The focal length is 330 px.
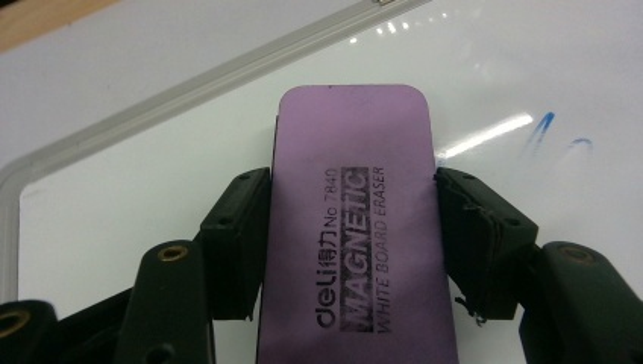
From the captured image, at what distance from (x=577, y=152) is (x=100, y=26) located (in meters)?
0.281

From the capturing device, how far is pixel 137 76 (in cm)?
19.2

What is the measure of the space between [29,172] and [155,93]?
0.249 feet

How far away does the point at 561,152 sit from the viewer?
12.3 cm

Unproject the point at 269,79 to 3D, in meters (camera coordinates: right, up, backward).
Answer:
(-0.026, 0.051, -0.163)

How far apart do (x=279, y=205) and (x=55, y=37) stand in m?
0.247

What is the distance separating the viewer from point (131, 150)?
0.537 ft

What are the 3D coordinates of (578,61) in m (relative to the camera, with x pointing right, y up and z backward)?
(0.107, 0.050, -0.136)

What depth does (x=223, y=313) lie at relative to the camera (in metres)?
0.074

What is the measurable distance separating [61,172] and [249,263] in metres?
0.152

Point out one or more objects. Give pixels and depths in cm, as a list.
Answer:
- purple magnetic whiteboard eraser [352,152]: 9.5 cm

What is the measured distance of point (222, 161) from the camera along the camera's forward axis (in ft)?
0.495

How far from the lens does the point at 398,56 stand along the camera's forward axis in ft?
0.504

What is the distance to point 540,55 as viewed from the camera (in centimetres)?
14.0

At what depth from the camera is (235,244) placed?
0.221 ft

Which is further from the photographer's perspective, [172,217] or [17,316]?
[172,217]

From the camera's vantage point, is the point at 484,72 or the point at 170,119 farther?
the point at 170,119

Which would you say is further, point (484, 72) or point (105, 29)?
point (105, 29)
